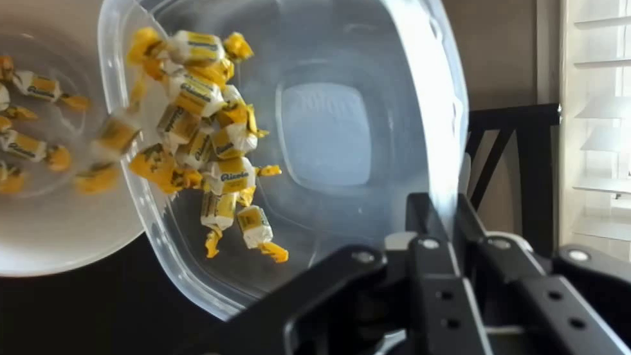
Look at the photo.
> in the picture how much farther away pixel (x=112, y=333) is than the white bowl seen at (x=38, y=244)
3.2 in
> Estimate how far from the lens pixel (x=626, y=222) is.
23.4 in
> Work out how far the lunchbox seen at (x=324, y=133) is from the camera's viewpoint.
9.2 in
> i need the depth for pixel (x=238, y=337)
3.7 in
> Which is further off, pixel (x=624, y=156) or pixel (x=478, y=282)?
pixel (x=624, y=156)
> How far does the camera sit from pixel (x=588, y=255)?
4.5 in
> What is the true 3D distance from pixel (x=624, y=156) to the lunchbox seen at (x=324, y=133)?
20.9 in
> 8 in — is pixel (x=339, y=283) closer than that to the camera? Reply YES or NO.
YES
